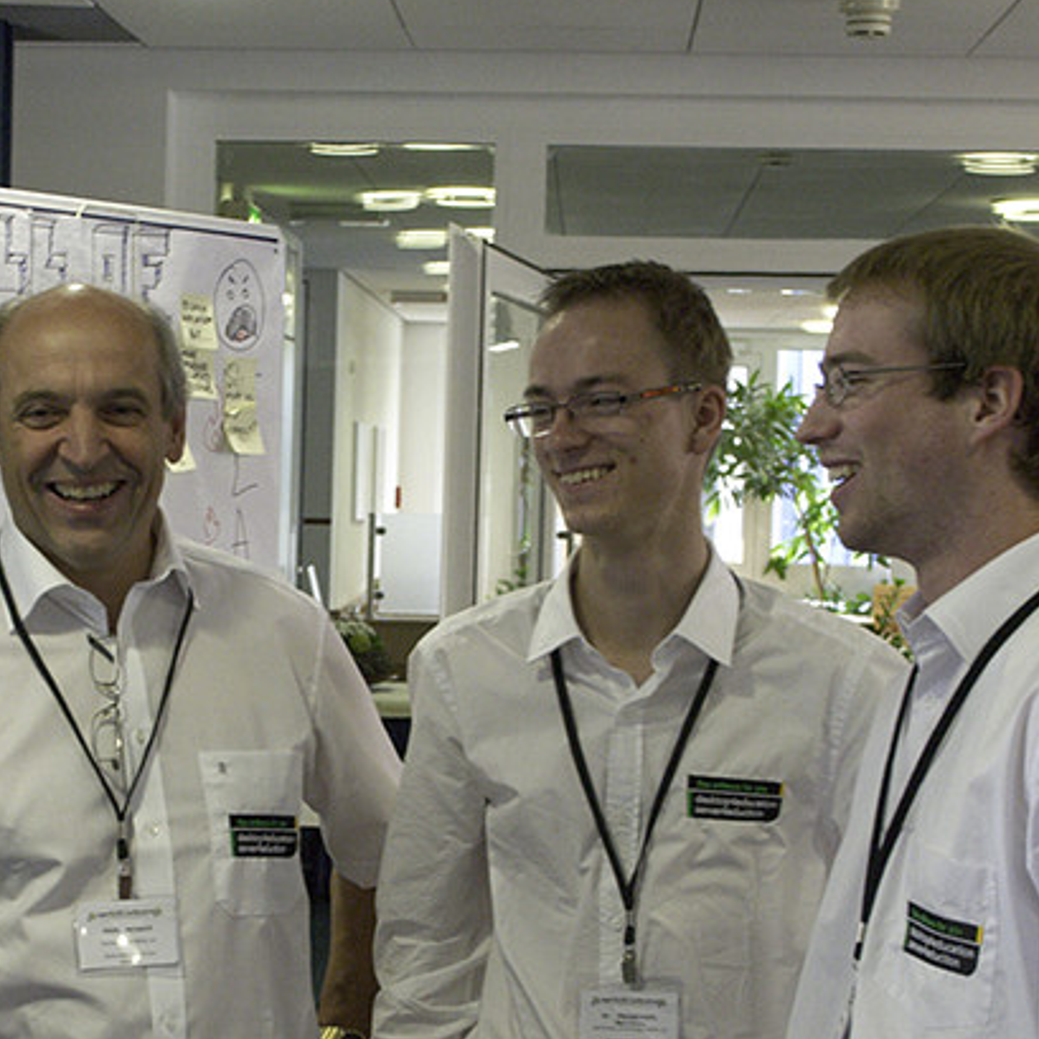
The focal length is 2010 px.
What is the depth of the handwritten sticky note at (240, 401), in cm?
382.4
